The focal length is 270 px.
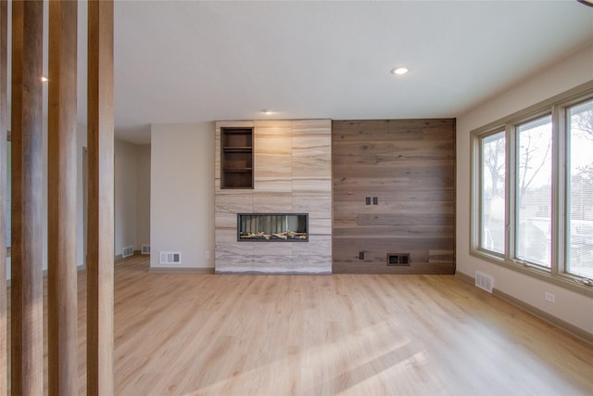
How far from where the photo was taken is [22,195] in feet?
3.74

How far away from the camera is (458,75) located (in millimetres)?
2791

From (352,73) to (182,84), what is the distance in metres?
1.88

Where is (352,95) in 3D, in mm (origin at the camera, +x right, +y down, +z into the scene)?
(704, -1280, 3355)

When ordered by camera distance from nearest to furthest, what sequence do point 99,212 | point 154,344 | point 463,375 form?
1. point 99,212
2. point 463,375
3. point 154,344

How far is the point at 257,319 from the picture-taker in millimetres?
2709

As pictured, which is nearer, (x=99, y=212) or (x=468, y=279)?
(x=99, y=212)

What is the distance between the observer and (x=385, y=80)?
9.45ft

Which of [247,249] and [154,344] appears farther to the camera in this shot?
[247,249]

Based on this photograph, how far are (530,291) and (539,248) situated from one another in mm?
477

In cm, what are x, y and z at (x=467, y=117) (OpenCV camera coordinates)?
(260, -123, 406)

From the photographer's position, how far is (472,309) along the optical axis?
2969mm

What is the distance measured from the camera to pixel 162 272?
4.51 m

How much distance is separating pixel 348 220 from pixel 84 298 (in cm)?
381

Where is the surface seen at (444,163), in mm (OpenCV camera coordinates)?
(2431, -564, 4395)

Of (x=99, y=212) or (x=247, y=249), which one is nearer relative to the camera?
(x=99, y=212)

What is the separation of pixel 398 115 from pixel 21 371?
465 cm

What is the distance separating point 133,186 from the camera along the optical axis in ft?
19.9

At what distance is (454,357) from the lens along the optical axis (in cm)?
205

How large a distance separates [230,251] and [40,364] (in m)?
3.23

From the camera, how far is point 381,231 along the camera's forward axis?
4.44 metres

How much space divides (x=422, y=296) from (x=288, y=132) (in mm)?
3074

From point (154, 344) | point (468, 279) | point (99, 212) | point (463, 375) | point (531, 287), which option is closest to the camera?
point (99, 212)
